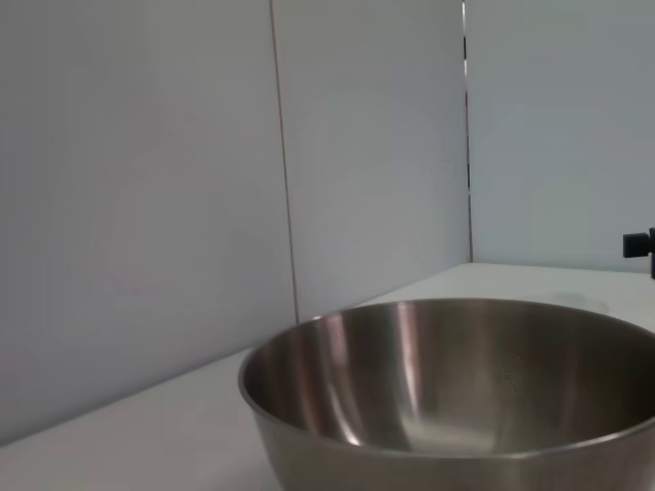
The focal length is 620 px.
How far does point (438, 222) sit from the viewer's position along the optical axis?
0.908m

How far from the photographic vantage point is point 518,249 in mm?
934

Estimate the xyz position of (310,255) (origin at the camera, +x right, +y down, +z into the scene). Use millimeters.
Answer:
(-11, 8, 704)

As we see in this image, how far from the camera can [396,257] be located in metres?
0.833

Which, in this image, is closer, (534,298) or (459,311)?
(459,311)

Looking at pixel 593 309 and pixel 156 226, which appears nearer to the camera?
pixel 156 226

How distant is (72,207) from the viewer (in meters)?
0.492

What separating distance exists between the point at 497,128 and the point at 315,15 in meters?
0.364

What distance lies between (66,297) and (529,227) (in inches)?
26.04

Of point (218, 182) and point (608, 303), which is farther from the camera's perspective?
point (608, 303)

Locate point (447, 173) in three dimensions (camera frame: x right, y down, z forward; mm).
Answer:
(187, -110, 920)

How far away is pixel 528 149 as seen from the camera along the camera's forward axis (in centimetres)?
89.5

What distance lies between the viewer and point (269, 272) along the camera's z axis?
0.657 meters

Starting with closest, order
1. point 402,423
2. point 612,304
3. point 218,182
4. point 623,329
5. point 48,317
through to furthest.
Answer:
point 623,329 → point 402,423 → point 48,317 → point 218,182 → point 612,304

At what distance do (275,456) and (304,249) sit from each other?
0.428m

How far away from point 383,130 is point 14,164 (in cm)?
46.1

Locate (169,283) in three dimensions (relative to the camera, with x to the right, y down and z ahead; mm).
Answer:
(-137, 32, 564)

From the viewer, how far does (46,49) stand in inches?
18.52

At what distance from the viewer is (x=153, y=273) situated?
1.806ft

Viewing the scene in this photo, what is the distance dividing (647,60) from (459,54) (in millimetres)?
254

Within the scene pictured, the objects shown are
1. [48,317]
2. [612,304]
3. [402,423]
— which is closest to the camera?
[402,423]

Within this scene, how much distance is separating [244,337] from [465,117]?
0.518 metres

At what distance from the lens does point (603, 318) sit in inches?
14.10
